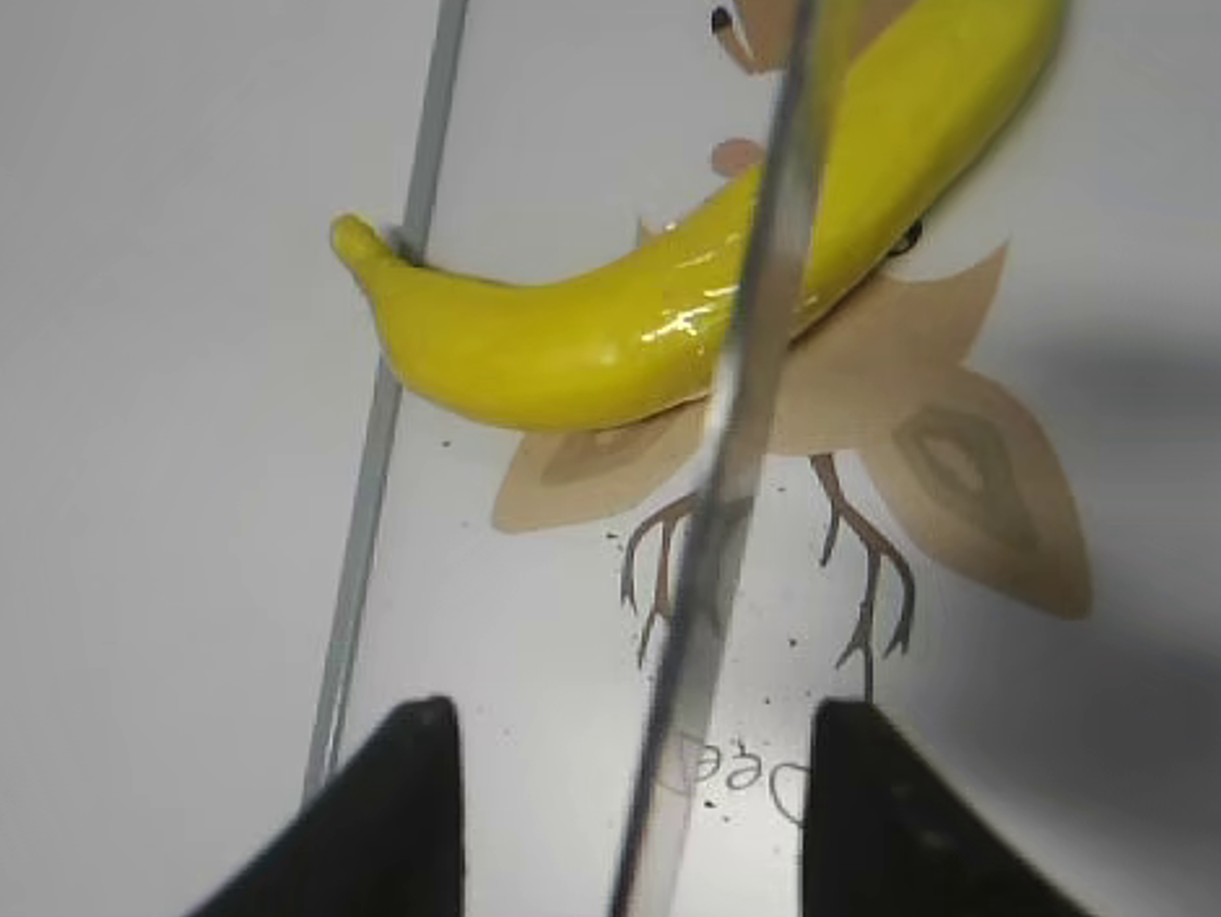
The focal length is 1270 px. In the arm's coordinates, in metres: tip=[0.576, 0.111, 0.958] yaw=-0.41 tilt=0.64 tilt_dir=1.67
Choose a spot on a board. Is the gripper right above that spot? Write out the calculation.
Board: pixel (1172, 266)
Going straight down, the gripper lands at: (885, 749)
Error right in the image ≈ 0.063 m
Error up in the image ≈ 0.103 m
Image right, in the arm's axes = (cos(yaw), sin(yaw)) = (cos(-0.41), sin(-0.41)) = (0.917, -0.399)
Image up, in the arm's axes = (-sin(yaw), cos(yaw)) = (0.399, 0.917)
Move = error right · image right + error up · image up = 0.063 · (0.917, -0.399) + 0.103 · (0.399, 0.917) = (0.099, 0.069) m
New position = tip + move = (0.576, 0.111) + (0.099, 0.069) = (0.675, 0.180) m
Length of the move = √(0.099² + 0.069²) = 0.121 m
Lined up (within 0.02 m)? 0.121 ≥ 0.02, so no
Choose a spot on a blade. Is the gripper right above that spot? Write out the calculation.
Blade: pixel (663, 731)
Going straight down, the gripper lands at: (885, 749)
Error right in the image ≈ -0.048 m
Error up in the image ≈ 0.003 m
Image right, in the arm's axes = (cos(yaw), sin(yaw)) = (cos(-0.41), sin(-0.41)) = (0.917, -0.399)
Image up, in the arm's axes = (-sin(yaw), cos(yaw)) = (0.399, 0.917)
Move = error right · image right + error up · image up = -0.048 · (0.917, -0.399) + 0.003 · (0.399, 0.917) = (-0.043, 0.022) m
New position = tip + move = (0.576, 0.111) + (-0.043, 0.022) = (0.533, 0.133) m
Length of the move = √((-0.043)² + 0.022²) = 0.048 m
Lined up (within 0.02 m)? 0.048 ≥ 0.02, so no
